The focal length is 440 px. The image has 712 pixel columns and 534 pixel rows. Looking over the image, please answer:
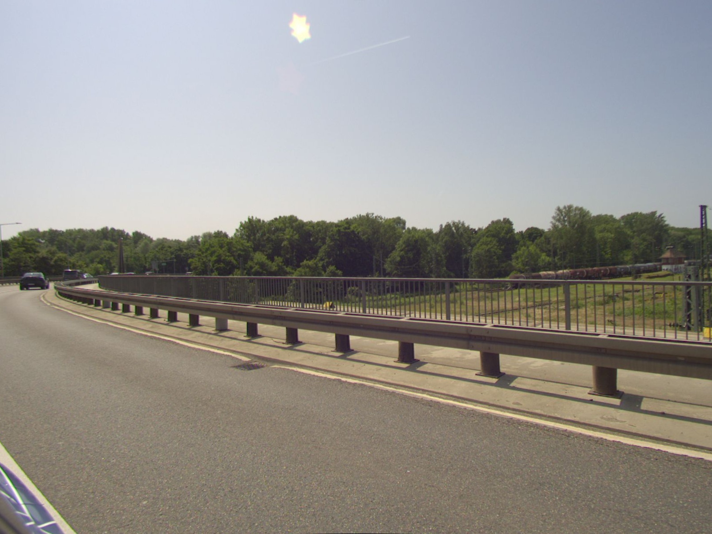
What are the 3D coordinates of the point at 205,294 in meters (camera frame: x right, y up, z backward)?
(-5.54, -1.00, -16.47)

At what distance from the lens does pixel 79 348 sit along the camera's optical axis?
29.7 feet

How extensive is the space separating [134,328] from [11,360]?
3.81m

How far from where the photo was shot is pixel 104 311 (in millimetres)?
16389

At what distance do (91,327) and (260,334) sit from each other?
21.2 feet

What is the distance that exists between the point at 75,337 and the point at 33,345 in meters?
1.14

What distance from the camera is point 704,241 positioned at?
47.8m

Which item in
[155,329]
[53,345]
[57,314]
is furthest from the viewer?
[57,314]

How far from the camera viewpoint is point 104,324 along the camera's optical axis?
43.3 feet

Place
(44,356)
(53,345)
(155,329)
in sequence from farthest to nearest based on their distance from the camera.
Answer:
(155,329)
(53,345)
(44,356)

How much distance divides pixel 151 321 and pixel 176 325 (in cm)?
154

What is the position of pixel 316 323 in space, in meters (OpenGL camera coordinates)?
(-0.65, -0.91, -7.32)

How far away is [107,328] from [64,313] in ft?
22.9

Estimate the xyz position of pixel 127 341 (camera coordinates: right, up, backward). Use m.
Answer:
(-5.09, -1.62, -9.97)

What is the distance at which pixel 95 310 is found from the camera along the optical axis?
16.9m

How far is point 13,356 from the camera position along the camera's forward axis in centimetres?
834

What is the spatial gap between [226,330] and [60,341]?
3.80 metres

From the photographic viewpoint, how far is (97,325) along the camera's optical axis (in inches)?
511

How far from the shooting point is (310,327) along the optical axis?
7397 mm

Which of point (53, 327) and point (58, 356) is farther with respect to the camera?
point (53, 327)

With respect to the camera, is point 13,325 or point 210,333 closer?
point 210,333

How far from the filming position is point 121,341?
9905 mm

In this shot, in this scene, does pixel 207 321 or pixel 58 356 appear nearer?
pixel 58 356
